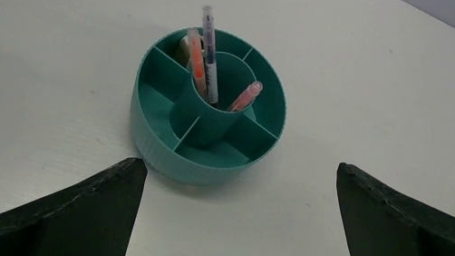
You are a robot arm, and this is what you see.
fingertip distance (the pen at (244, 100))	149 mm.
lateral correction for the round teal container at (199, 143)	Left.
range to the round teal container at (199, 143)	369 mm.
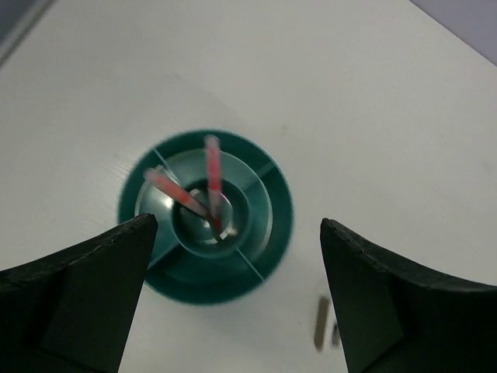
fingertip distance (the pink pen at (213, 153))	70 mm.
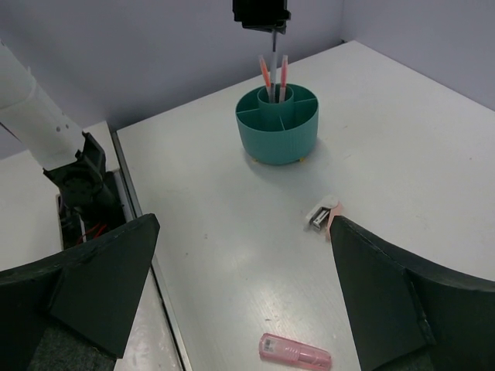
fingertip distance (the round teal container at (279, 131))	411 mm.
